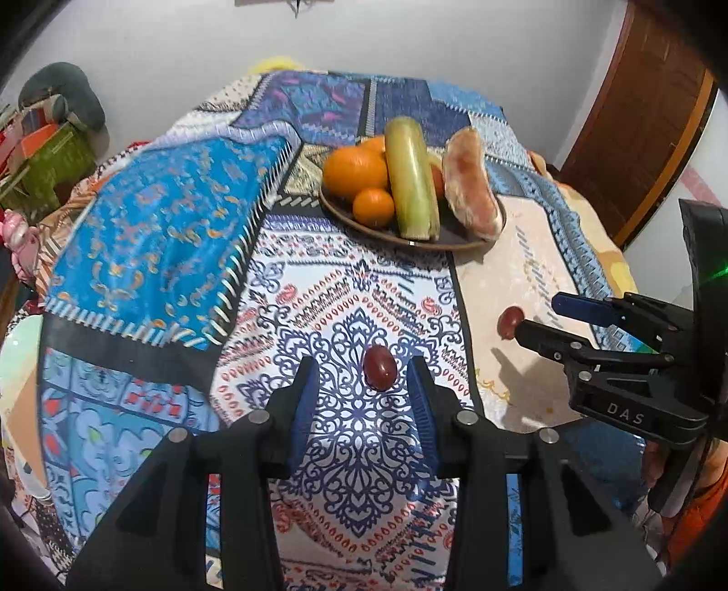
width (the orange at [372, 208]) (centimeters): 3.4
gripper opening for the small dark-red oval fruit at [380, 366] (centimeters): 2.0
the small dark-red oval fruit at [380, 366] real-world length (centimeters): 2.9
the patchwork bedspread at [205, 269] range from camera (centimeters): 18.8
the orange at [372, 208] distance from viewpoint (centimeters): 21.3
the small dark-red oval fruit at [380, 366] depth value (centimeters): 16.4
